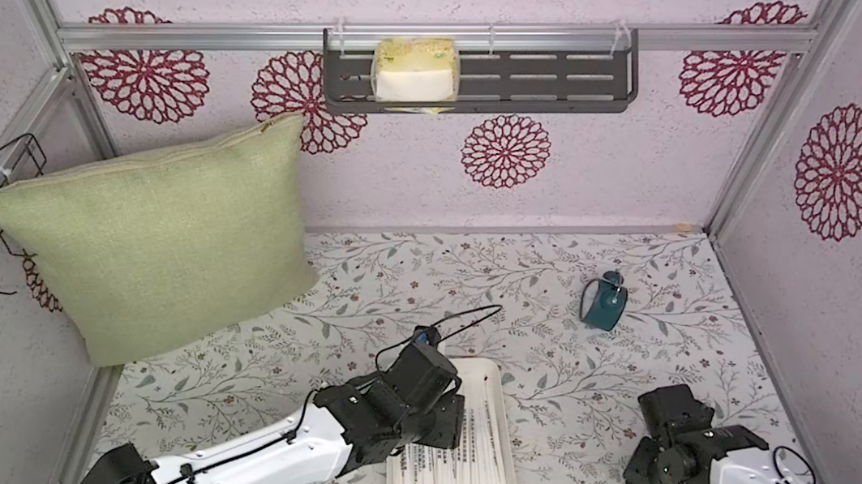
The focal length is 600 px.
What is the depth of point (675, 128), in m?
1.12
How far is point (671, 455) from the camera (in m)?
0.66
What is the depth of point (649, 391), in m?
0.74
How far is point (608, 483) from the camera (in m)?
0.91
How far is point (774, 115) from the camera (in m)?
1.05
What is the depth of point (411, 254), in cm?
120.8
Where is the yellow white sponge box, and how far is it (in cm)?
(418, 74), 92.1 cm
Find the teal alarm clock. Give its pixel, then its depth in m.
(611, 295), 1.023 m
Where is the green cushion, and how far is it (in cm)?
(206, 233), 83.4 cm
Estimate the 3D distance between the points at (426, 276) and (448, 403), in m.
0.45
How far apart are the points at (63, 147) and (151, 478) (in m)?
0.78
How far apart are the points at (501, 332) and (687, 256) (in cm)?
43.3
